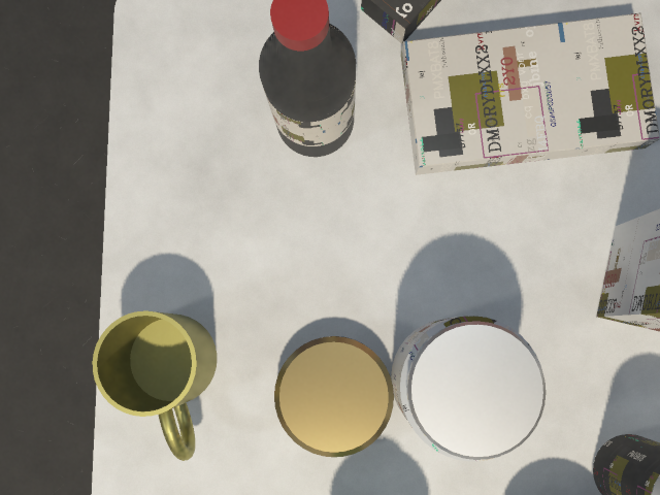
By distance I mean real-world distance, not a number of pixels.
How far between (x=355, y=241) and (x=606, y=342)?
0.200 m

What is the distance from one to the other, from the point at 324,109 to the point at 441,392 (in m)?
0.184

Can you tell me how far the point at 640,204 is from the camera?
0.681 m

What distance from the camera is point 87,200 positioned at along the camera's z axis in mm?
1531

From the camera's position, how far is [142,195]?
0.688m

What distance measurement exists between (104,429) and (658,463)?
1.270 ft

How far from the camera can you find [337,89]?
54.1cm

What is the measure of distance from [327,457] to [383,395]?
0.071 m

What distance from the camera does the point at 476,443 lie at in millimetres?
531

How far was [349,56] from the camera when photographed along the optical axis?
54.2 cm

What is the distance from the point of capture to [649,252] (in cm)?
58.4

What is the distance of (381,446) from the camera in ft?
2.189

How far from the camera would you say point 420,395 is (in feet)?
1.752

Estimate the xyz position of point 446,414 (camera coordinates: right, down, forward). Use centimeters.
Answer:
(6.8, 9.8, 53.3)

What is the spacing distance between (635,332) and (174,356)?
0.342m

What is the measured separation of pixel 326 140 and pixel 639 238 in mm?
223

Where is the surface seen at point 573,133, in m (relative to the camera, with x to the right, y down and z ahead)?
(0.175, -0.082, 0.652)

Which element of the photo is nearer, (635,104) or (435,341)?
(435,341)

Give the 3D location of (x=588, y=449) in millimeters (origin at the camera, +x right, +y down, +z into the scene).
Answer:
(189, 148, 664)
